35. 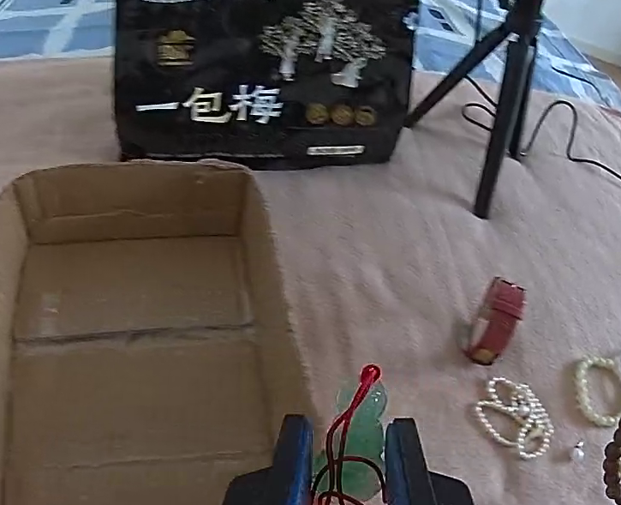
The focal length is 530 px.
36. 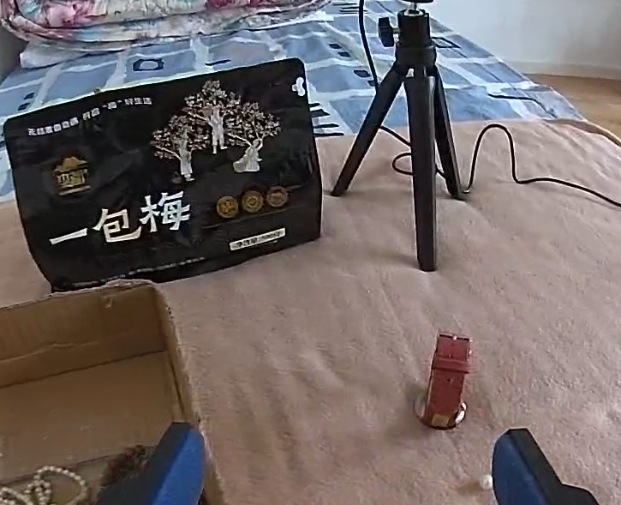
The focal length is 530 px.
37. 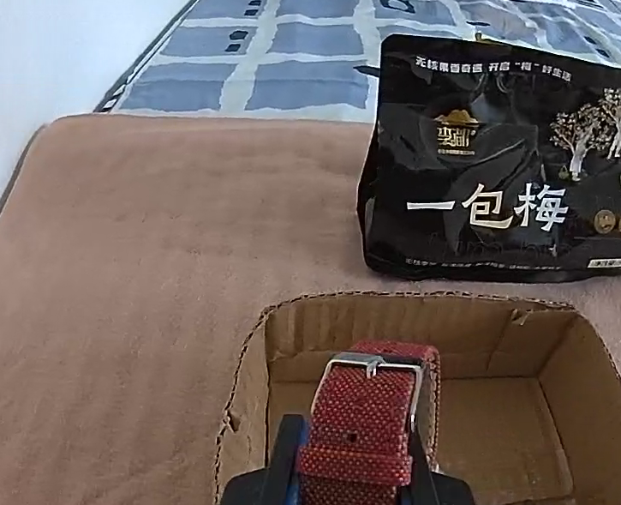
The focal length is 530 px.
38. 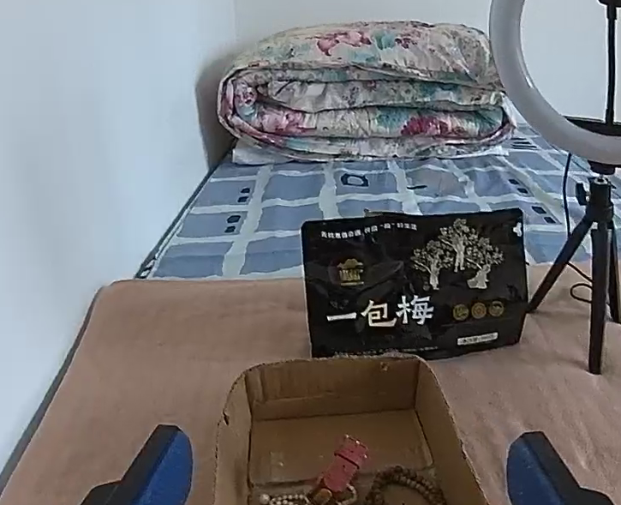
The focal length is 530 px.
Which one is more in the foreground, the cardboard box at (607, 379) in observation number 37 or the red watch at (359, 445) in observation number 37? The red watch.
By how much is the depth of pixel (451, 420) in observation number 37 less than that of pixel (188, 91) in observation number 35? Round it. 12 cm.
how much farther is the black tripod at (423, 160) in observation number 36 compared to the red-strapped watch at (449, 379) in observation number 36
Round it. 13 cm.
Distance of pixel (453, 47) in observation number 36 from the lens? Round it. 101 cm.
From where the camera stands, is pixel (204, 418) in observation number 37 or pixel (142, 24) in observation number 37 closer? Pixel (204, 418) in observation number 37.
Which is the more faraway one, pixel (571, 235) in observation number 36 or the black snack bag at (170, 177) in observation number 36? Pixel (571, 235) in observation number 36.
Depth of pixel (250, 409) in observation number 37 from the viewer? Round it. 23 cm.
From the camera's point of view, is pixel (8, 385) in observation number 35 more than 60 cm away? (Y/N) N.
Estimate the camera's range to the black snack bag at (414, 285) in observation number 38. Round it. 54 cm.
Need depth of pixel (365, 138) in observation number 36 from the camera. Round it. 47 cm.
